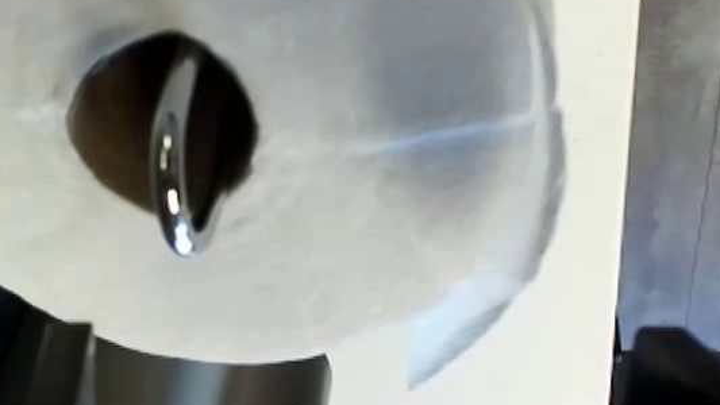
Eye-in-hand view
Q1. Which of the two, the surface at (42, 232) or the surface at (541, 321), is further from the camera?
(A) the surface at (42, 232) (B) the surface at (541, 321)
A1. (B)

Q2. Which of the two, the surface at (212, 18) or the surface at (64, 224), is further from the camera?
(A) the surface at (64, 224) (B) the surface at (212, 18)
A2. (A)

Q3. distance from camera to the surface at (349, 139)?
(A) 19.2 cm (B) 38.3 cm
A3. (A)

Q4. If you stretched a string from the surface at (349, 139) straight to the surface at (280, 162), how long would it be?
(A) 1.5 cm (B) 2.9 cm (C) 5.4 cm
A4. (A)

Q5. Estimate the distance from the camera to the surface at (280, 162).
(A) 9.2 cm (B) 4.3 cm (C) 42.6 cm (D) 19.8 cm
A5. (D)

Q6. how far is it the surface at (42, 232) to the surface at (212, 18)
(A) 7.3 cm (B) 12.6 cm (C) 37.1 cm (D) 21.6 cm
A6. (A)

